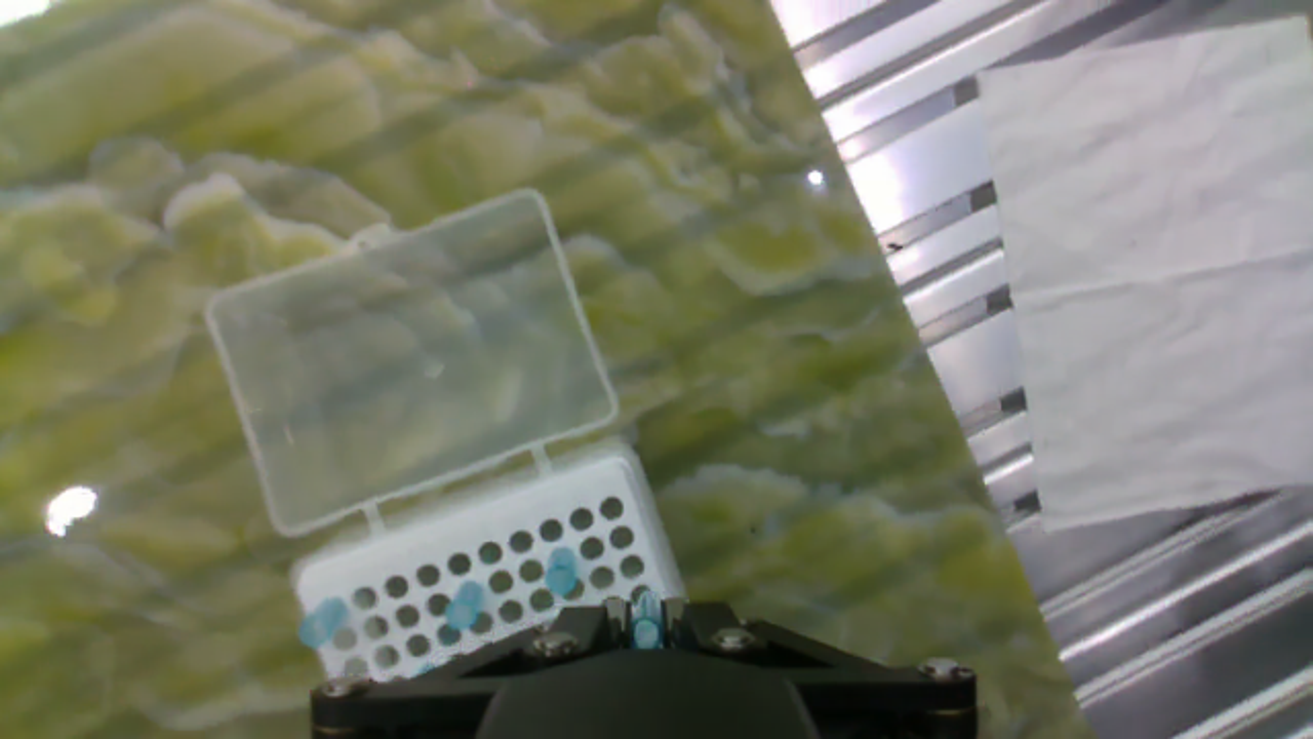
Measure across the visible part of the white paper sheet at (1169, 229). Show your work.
Actual size: about 18.5 cm
Edge pixels: (1143, 43), (1209, 502)
Size in the image = sqrt((1209 - 1143)^2 + (502 - 43)^2) = 464 px
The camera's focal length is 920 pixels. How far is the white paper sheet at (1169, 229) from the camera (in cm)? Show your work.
Depth = focal length * actual size / size in the image = 920 * 18.5 / 464 = 36.7 cm
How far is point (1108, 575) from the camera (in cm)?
37.7
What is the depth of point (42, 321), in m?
0.34
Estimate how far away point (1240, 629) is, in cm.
38.3
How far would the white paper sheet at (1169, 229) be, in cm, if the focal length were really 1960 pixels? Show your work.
Depth = focal length * actual size / size in the image = 1960 * 18.5 / 464 = 78.1 cm
